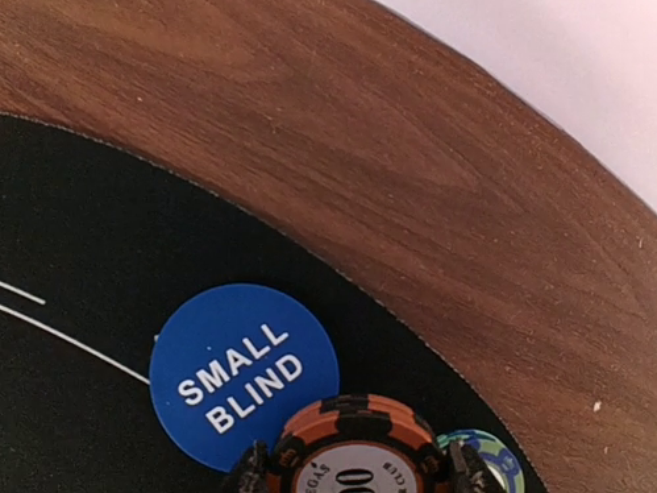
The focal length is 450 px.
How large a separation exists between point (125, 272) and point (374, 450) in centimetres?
7.4

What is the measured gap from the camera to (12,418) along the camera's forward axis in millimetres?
91

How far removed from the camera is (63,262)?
0.339ft

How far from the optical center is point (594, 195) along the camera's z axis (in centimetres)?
16.2

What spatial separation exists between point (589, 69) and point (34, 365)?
207mm

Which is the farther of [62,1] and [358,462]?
[62,1]

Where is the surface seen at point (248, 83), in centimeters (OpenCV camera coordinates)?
(-2.5, -5.0, 13.1)

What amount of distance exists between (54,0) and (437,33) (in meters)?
0.15

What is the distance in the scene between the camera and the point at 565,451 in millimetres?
133

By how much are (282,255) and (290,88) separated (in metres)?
0.05

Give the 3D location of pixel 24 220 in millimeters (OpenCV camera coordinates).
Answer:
(-83, -6, 102)

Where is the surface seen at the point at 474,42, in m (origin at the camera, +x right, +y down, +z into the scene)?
(0.057, -0.080, 0.158)

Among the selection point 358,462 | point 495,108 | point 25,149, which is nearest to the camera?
point 358,462

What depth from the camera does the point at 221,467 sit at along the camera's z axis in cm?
10.1

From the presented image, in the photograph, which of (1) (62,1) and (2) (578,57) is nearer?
(1) (62,1)

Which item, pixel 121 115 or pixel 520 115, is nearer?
pixel 121 115

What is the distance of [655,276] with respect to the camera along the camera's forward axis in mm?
164

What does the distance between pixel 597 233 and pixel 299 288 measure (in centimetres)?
12.3

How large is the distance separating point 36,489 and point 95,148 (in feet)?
0.31

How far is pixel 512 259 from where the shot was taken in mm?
143

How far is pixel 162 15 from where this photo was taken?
12.8 cm

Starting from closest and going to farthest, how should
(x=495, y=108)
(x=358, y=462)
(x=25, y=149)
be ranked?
(x=358, y=462), (x=25, y=149), (x=495, y=108)

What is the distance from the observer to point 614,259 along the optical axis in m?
0.16
